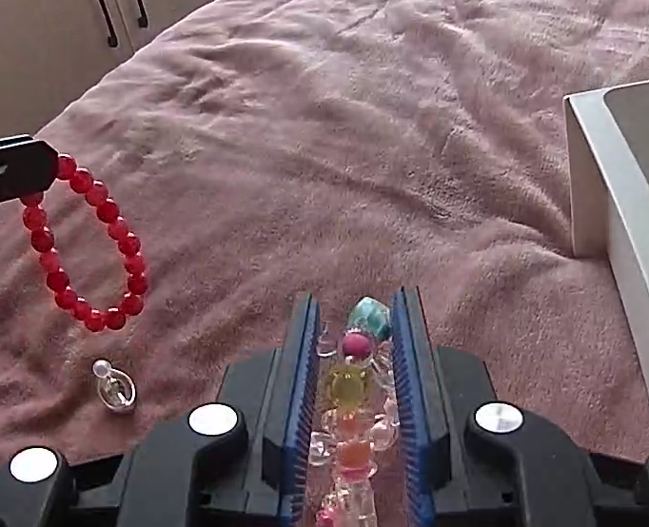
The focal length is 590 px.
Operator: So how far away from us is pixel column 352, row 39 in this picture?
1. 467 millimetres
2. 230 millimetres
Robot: 1.
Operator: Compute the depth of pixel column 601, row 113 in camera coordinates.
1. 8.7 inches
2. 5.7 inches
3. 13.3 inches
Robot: 1.
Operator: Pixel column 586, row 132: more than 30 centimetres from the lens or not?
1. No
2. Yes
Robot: 1.
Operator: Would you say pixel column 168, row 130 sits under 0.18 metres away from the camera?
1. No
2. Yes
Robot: 1.
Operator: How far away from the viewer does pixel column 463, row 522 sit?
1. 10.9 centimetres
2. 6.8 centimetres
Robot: 2.
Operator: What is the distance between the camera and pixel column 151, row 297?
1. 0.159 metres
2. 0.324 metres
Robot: 2.
